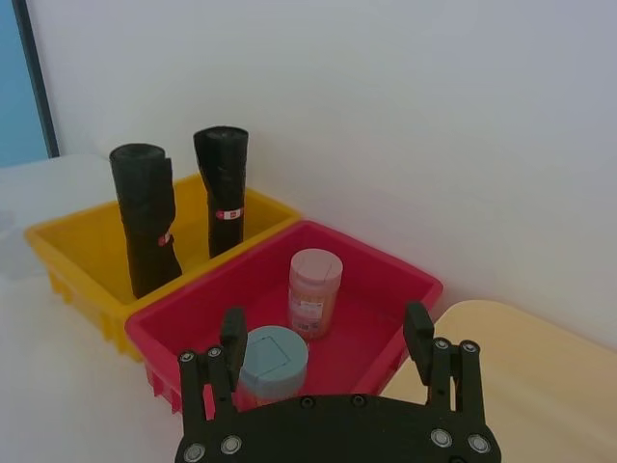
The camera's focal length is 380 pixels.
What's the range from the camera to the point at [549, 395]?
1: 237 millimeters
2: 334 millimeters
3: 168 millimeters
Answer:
2: 334 millimeters
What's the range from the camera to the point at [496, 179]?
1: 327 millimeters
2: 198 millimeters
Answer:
1: 327 millimeters
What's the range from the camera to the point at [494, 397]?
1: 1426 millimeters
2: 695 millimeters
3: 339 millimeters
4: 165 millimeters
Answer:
3: 339 millimeters
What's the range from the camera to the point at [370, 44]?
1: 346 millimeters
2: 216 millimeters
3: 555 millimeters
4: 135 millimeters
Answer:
1: 346 millimeters
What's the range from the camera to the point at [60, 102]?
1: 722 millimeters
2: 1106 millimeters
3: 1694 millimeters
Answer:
1: 722 millimeters
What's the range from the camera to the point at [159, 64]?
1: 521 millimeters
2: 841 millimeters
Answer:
1: 521 millimeters
